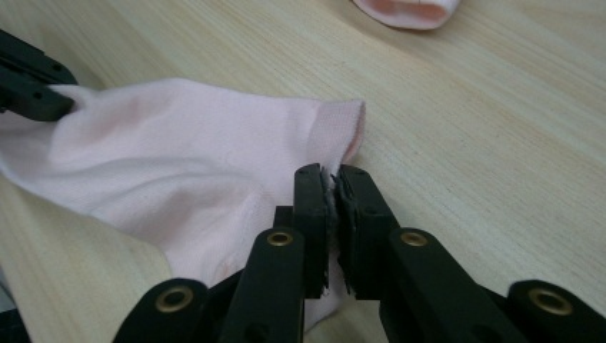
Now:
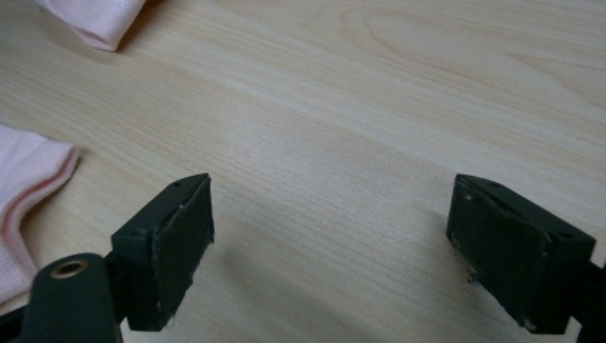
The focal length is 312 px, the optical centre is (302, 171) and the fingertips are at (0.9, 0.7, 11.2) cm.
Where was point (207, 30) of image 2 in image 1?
[515, 48]
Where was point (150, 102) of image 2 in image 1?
[455, 134]
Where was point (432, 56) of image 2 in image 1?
out of view
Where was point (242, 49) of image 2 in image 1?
[570, 89]
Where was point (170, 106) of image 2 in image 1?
[482, 148]
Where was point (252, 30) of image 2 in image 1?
[581, 63]
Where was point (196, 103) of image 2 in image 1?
[517, 153]
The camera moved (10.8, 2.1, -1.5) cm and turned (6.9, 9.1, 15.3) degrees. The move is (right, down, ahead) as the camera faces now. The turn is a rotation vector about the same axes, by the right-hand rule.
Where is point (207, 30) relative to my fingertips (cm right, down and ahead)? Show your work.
In image 1: (515, 48)
Lens distortion: small
Without the rotation = (515, 48) rotated by (-6.9, -9.1, -15.3) degrees = (413, 58)
Disparity in x = 413 - 207 = 206 px
Pixels from centre = 413 - 302 = 111 px
Depth = (focal length * move right - pixels from centre * move ahead) / disparity = (312 * 10.8 - 111 * (-1.5)) / 206 = (3369.6 - (-166.5)) / 206 = 3536.1 / 206 = 17.2 cm
Right of the camera = (x - centre x) * depth / focal length = (207 - 302) * 17.2 / 312 = -5.2 cm
Down from the camera = (y - centre y) * depth / focal length = (30 - 171) * 17.2 / 312 = -7.8 cm
Offset = (right, down, depth) - fingertips = (-5.2, -7.8, 17.2) - (0.9, 0.7, 11.2) = (-6.1, -8.5, 6.0) cm
Would the fingertips close on that exact spot? no
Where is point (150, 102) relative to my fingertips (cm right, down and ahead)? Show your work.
In image 1: (455, 134)
Lens distortion: small
Without the rotation = (455, 134) rotated by (-6.9, -9.1, -15.3) degrees = (387, 143)
Disparity in x = 387 - 150 = 237 px
Pixels from centre = 387 - 302 = 85 px
Depth = (focal length * move right - pixels from centre * move ahead) / disparity = (312 * 10.8 - 85 * (-1.5)) / 237 = (3369.6 - (-127.5)) / 237 = 3497.1 / 237 = 14.8 cm
Right of the camera = (x - centre x) * depth / focal length = (150 - 302) * 14.8 / 312 = -7.2 cm
Down from the camera = (y - centre y) * depth / focal length = (102 - 171) * 14.8 / 312 = -3.3 cm
Offset = (right, down, depth) - fingertips = (-7.2, -3.3, 14.8) - (0.9, 0.7, 11.2) = (-8.1, -4.0, 3.6) cm
Would the fingertips close on that exact spot? no
